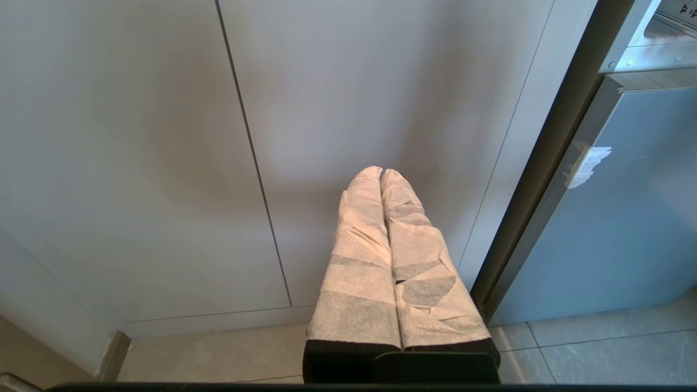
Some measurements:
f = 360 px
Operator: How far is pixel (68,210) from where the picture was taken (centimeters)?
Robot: 66.0
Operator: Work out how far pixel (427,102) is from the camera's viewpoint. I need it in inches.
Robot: 23.5
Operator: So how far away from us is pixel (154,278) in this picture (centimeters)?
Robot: 84.0
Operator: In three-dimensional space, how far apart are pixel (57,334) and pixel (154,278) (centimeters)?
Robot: 22.7
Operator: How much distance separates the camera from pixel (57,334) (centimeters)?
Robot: 79.6
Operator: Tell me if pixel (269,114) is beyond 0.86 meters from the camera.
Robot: no
